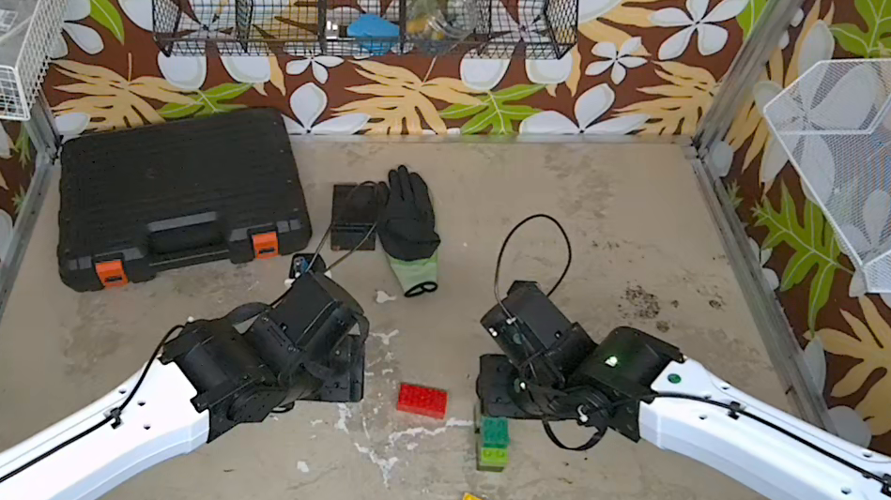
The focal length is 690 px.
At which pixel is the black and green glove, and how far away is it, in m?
(408, 236), 1.079 m
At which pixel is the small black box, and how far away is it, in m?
(355, 217), 1.061 m
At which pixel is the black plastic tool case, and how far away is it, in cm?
(189, 190), 106.6 cm
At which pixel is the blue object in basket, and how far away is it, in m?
(378, 36), 0.954 m
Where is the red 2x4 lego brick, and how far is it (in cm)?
(435, 403), 89.7 cm
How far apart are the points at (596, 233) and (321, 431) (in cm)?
54.7
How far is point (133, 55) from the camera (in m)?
1.132
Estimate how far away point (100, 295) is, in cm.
102.8
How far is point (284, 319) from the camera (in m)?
0.575
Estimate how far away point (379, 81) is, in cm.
116.9
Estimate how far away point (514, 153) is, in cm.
121.8
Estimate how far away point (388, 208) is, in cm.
111.2
